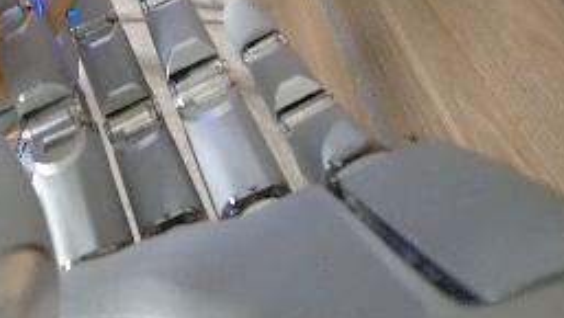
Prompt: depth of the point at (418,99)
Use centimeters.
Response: 41.5 cm

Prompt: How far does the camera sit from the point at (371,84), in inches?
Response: 19.1 in

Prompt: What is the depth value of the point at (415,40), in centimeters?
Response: 40.6 cm

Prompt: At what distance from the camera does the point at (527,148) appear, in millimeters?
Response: 316 mm

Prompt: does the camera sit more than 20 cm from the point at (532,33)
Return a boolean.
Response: true

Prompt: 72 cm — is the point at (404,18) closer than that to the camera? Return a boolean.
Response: true

